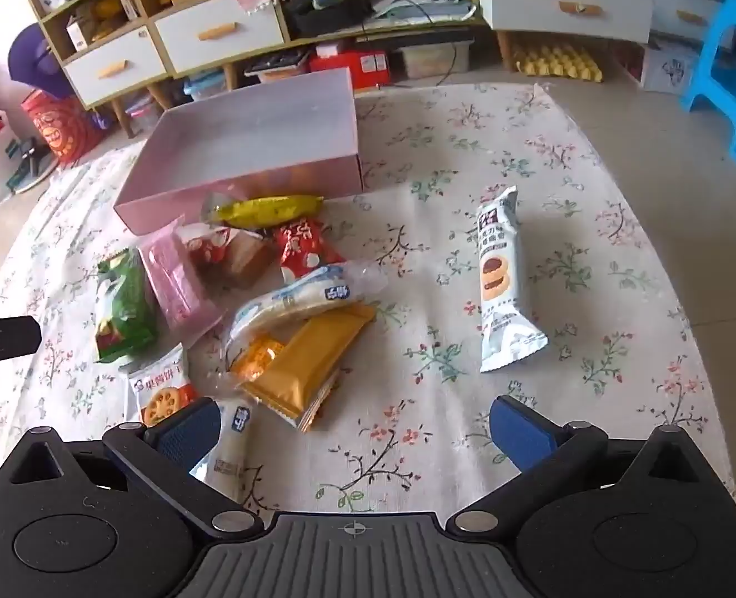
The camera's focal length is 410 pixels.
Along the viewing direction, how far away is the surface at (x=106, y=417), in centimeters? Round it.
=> 27
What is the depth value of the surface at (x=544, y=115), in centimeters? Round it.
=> 41
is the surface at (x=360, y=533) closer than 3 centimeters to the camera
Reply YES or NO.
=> NO
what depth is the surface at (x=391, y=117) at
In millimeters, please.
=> 444
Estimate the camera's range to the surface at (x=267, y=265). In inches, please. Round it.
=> 13
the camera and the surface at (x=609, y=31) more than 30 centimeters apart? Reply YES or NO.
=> YES
